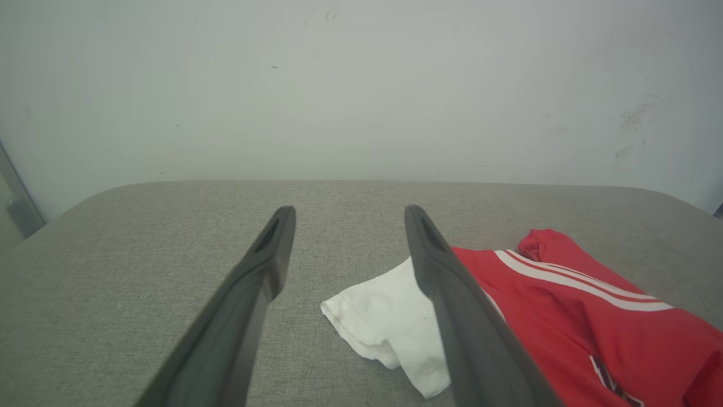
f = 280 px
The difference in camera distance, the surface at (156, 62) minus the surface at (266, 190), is 0.070 m.
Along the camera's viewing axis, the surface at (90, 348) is 0.199 m out.
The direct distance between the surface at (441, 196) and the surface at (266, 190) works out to 0.277 m.
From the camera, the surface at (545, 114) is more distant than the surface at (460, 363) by 0.559 m.
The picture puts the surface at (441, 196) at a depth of 0.437 m.
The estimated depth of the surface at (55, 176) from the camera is 0.588 m.
